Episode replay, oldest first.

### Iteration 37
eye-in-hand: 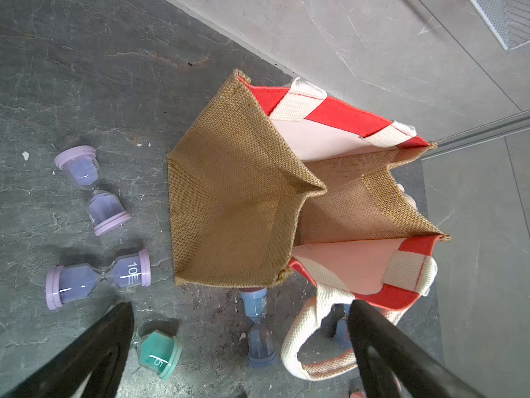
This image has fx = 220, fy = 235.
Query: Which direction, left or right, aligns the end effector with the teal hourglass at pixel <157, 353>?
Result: Left.

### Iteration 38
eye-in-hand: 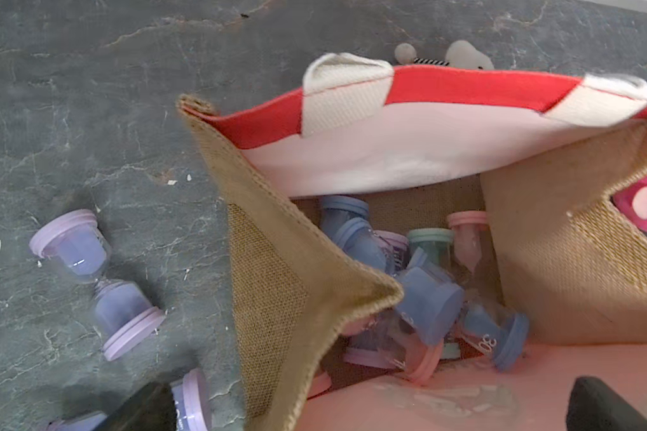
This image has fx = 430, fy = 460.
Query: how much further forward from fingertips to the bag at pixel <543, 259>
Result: 153 millimeters.
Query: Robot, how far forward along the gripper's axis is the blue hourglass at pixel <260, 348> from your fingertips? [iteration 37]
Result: 133 millimeters.

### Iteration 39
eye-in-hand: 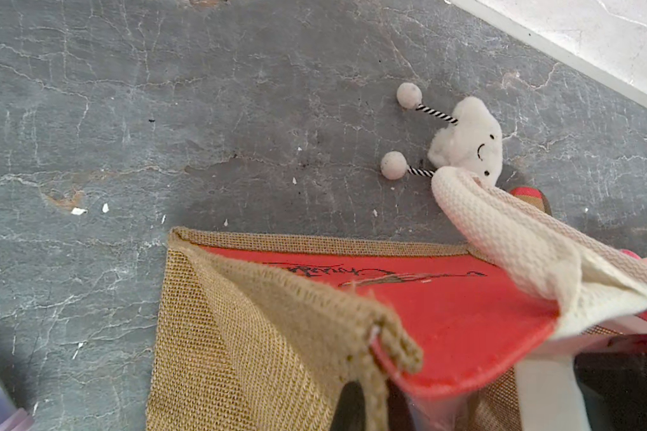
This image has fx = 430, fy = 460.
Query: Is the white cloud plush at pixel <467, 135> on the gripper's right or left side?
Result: Right.
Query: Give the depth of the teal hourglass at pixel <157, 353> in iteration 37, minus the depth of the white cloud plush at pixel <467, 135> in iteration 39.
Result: -94 millimeters.

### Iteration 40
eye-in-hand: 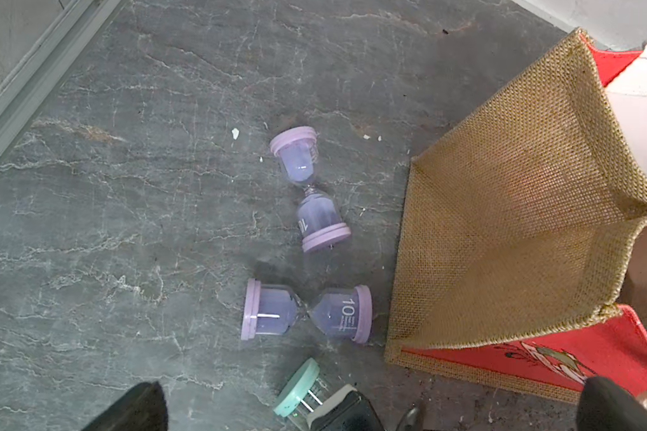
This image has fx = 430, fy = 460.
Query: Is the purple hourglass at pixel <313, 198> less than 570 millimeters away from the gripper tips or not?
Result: Yes.
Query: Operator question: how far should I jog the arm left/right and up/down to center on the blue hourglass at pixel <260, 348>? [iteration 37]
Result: Right by 29 millimeters and down by 256 millimeters.
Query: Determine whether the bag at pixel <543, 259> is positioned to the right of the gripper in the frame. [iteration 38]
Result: Yes.
